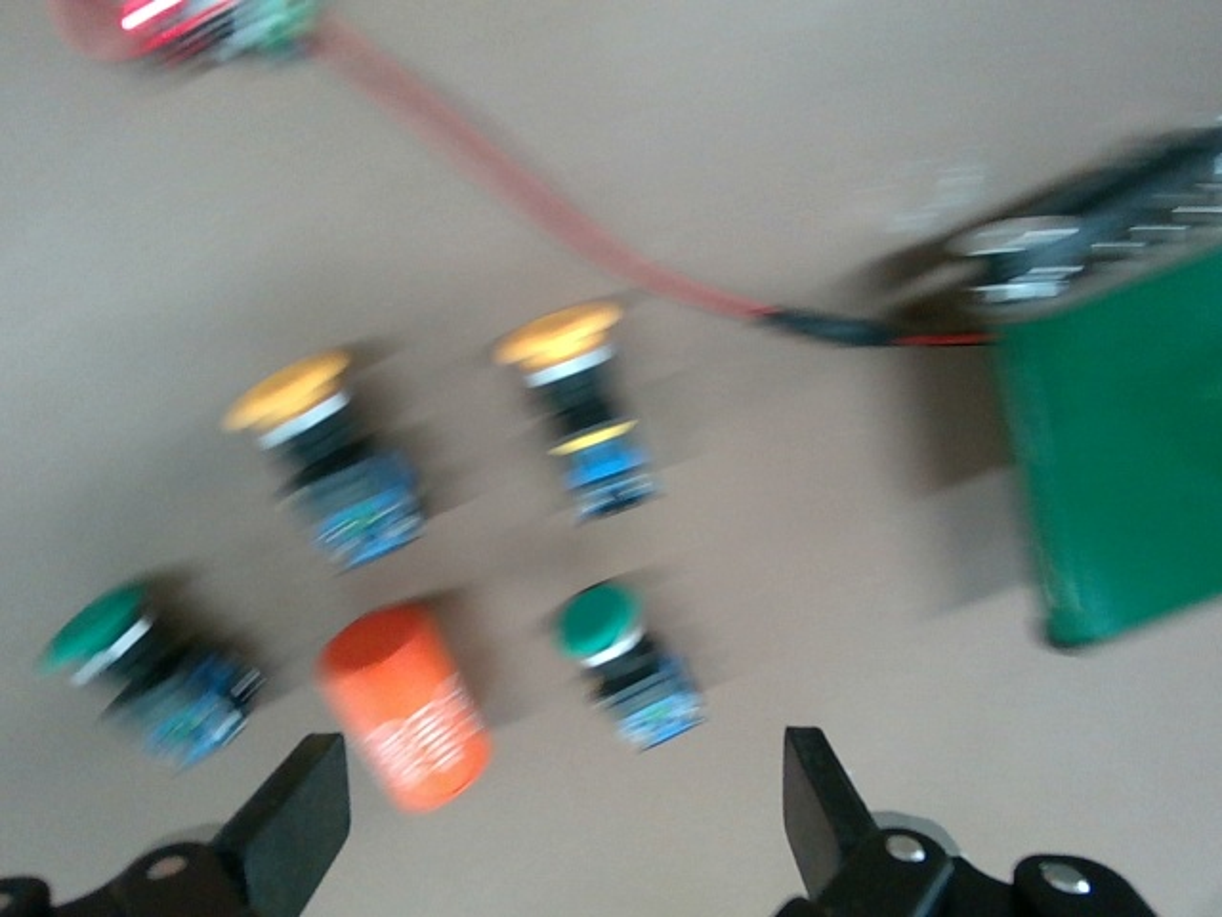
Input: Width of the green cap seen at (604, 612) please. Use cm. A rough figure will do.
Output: 4 cm or so.
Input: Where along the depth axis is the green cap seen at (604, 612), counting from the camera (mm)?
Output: I'd say 331 mm.
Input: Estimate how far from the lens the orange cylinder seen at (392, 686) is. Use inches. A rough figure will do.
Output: 12 in from the camera.
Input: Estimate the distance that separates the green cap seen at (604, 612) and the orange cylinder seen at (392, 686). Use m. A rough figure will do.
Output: approx 0.09 m
